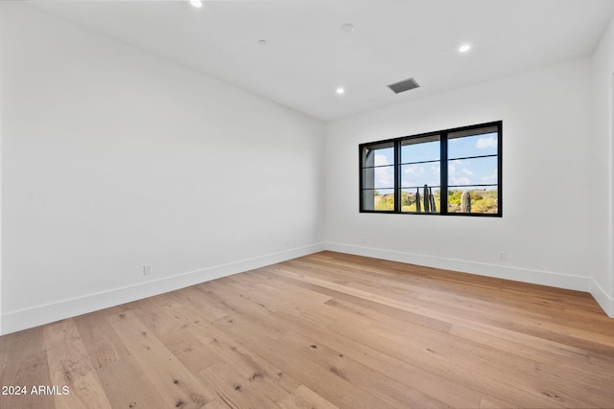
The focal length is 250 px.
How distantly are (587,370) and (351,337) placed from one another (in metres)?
1.52

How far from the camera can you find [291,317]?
2412 millimetres

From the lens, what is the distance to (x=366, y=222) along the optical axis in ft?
16.3

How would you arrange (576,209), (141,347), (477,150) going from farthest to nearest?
(477,150) > (576,209) > (141,347)

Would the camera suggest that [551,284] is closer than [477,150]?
Yes

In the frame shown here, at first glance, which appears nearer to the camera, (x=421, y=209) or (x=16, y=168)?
(x=16, y=168)

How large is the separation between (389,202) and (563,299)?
2627mm

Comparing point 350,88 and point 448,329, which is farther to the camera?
point 350,88

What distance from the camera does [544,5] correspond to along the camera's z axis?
2219 mm

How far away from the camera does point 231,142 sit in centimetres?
381

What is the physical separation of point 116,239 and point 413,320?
10.3ft

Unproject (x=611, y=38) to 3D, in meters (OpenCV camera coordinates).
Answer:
(2.91, -1.58, 2.40)

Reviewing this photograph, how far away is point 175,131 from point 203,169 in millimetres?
574

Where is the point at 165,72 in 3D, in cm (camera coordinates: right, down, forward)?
(-174, -163, 310)

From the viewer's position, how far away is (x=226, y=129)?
3.74 meters

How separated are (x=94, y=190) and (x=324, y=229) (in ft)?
13.3

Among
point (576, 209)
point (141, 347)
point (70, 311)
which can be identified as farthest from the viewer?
point (576, 209)

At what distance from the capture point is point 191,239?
11.0ft

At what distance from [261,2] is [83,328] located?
10.7 ft

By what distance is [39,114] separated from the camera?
2.29 meters

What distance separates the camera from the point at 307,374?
1630mm

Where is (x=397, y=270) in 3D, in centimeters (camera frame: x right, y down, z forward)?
(143, 104, 396)

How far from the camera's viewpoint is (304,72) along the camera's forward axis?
340cm
